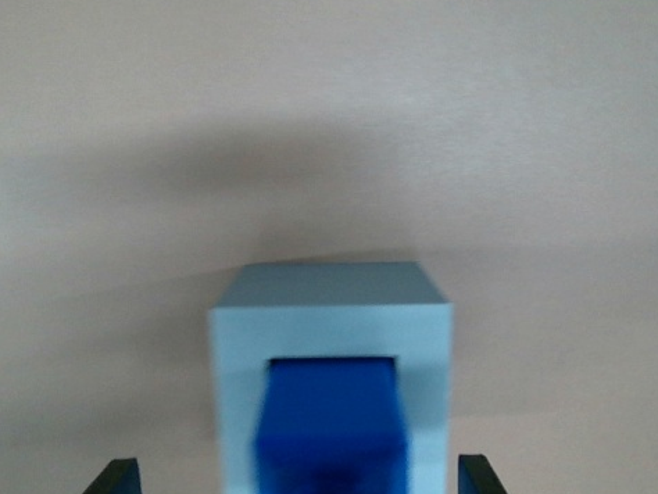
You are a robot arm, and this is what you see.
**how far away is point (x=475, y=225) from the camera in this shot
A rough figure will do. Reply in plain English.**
Approximately 28 cm.

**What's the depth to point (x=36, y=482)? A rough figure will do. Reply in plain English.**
Point (x=36, y=482) sits about 30 cm away.

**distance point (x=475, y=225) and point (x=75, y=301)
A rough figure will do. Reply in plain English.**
I'd say 21 cm.

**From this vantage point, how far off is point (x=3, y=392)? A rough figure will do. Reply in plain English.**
I'd say 29 cm.

